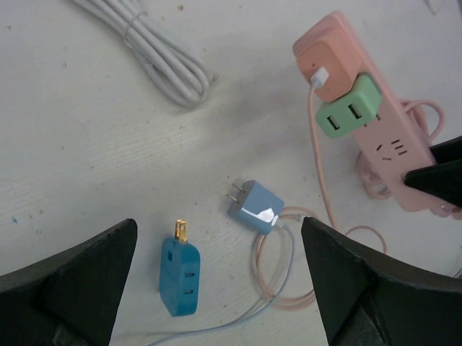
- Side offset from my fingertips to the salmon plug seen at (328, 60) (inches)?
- It's 2.9 inches right.
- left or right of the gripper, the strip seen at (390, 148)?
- The answer is right.
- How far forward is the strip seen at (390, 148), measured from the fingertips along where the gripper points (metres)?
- 0.103 metres along the approach axis.
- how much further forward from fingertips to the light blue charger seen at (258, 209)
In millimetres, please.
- Approx. 82 millimetres.
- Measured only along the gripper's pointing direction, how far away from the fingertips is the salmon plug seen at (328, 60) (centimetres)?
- Approximately 10.8 centimetres.
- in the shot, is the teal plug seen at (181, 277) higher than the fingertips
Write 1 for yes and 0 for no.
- 0.
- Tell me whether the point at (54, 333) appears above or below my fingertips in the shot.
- The point at (54, 333) appears below the fingertips in the shot.
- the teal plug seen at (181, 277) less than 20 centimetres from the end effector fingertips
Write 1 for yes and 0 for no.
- 1
